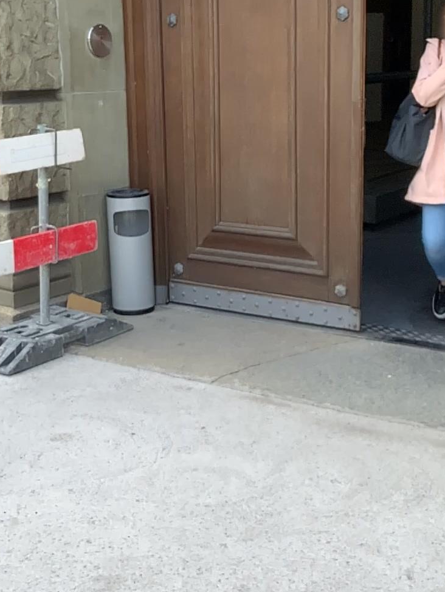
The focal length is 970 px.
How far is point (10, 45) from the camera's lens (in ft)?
14.8

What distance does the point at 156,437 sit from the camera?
352 cm

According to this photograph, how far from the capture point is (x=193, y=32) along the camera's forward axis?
4733 millimetres

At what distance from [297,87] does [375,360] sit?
1309mm

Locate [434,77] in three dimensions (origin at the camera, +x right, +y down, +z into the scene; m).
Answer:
(0.96, -0.99, 4.35)

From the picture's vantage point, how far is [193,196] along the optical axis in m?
4.97

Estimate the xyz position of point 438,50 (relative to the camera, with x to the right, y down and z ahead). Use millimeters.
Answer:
(981, -1113, 4339)

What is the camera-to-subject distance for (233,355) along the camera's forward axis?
14.1 ft

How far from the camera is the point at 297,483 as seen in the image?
10.3 feet

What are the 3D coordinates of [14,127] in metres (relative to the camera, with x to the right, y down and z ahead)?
(-0.99, -0.80, 4.58)

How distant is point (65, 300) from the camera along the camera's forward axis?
4.84 metres

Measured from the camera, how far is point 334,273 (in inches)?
181

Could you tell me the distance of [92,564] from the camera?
2740mm
